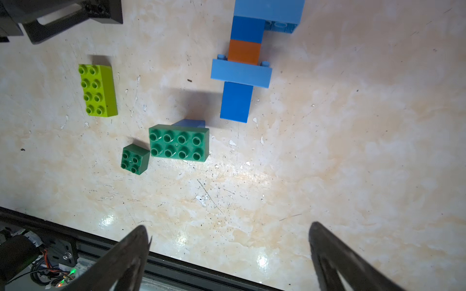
The alignment correction needed for the blue brick at 237,92 in the gripper's own frame is 1 centimeter right and 5 centimeters up.
The approach-axis offset between the TCP and the blue brick at 237,92 is 12 centimeters.
